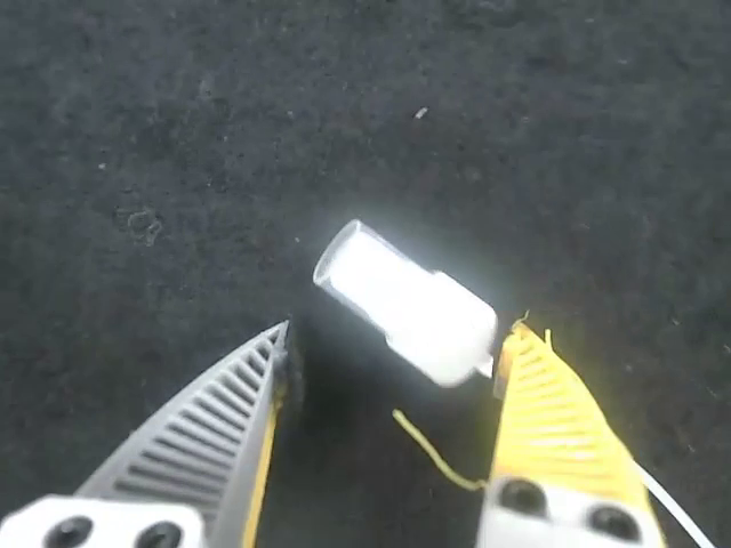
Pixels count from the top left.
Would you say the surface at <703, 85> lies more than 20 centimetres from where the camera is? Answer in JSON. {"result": false}
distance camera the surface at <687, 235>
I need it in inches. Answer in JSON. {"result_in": 5.5}
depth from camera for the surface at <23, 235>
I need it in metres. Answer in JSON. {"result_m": 0.124}
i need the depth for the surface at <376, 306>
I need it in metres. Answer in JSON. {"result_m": 0.119}
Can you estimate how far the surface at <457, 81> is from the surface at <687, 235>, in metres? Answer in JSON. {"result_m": 0.075}
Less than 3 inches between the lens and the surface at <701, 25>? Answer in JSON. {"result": false}
